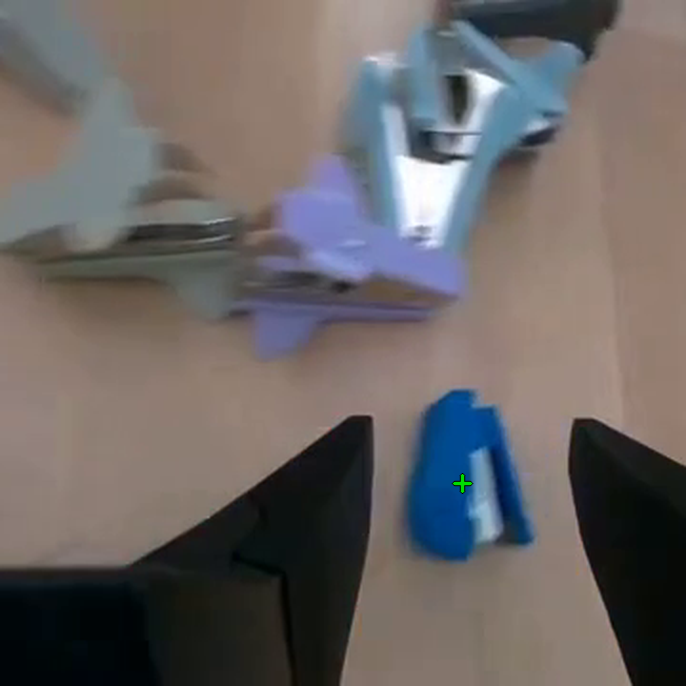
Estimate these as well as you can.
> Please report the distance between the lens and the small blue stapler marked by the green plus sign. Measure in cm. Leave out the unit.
14.2
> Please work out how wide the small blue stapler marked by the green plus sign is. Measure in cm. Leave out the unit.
2.6
